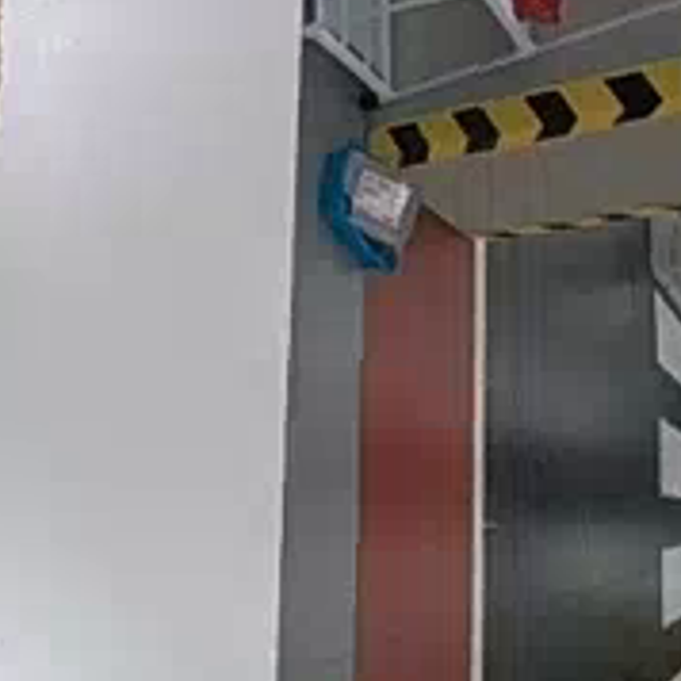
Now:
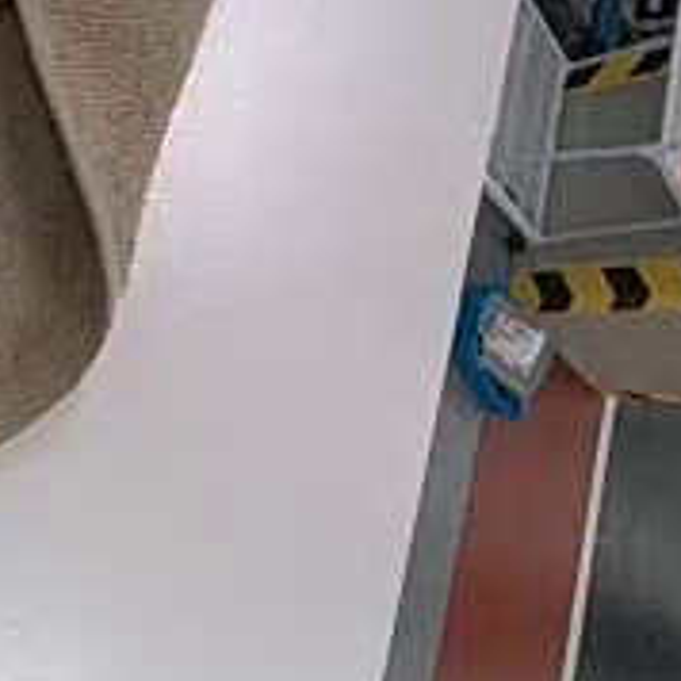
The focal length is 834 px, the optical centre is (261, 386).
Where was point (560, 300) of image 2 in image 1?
[418, 150]
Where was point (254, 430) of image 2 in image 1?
[126, 228]
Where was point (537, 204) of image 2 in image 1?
[383, 60]
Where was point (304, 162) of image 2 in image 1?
out of view
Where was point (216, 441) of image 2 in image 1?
[95, 239]
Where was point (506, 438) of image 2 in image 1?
[386, 291]
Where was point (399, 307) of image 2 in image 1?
[237, 118]
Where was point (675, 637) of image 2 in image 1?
[568, 453]
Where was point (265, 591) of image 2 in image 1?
[161, 363]
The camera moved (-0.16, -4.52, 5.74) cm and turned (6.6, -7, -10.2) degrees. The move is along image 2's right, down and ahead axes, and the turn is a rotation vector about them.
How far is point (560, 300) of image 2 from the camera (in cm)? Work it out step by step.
Match in image 1: (418, 150)
Lens distortion: small
Corrected for the turn = (418, 150) rotated by (-6.6, 7, 10.2) degrees = (553, 285)
Disparity in y = 285 - 300 = -15 px
Pixels from centre = 285 - 386 = -101 px
Depth = (focal length * move down - pixels from centre * move ahead) / disparity = (834 * (-4.52) - (-101) * 5.74) / (-15) = (-3769.68 - (-579.74)) / (-15) = -3189.94 / (-15) = 212.7 cm
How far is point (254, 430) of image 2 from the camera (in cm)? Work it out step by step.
Match in image 1: (126, 228)
Lens distortion: small
Corrected for the turn = (126, 228) rotated by (-6.6, 7, 10.2) degrees = (251, 315)
Disparity in y = 315 - 430 = -115 px
Pixels from centre = 315 - 386 = -71 px
Depth = (focal length * move down - pixels from centre * move ahead) / disparity = (834 * (-4.52) - (-71) * 5.74) / (-115) = (-3769.68 - (-407.54)) / (-115) = -3362.14 / (-115) = 29.2 cm
